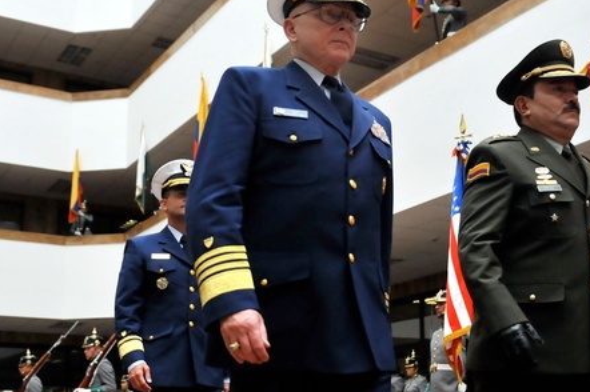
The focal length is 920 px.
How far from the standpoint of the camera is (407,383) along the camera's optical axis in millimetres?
11527

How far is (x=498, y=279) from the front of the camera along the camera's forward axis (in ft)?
7.94

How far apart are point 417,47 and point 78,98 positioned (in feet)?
24.4

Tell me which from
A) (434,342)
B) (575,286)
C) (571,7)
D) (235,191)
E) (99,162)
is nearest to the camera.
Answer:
(235,191)

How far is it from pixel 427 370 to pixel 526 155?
11550 millimetres

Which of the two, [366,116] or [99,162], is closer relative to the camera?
[366,116]

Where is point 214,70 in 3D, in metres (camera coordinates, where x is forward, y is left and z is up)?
(14.95, 1.23, 1.95)

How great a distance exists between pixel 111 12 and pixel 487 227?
16.7 metres

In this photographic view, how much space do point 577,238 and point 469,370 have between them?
0.49 metres

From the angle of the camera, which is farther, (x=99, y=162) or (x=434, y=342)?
(x=99, y=162)

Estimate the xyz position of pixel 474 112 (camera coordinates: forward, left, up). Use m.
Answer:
(9.18, -1.79, 0.83)

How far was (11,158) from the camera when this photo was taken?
1750cm

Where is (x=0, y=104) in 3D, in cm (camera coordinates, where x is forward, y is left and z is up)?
(1764, 529, 161)

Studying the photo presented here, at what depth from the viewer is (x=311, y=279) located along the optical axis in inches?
83.2

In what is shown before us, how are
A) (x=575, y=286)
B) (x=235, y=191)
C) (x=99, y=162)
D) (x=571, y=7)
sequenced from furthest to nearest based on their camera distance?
(x=99, y=162) > (x=571, y=7) > (x=575, y=286) > (x=235, y=191)

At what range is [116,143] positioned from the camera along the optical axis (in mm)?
18117

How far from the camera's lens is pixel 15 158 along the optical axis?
57.5 feet

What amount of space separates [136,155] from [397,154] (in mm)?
8523

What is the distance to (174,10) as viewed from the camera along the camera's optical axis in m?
17.8

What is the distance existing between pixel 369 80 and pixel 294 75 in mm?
13020

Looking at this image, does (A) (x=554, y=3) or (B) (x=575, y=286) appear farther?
(A) (x=554, y=3)

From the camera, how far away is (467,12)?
491 inches

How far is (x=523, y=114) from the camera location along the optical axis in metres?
2.85
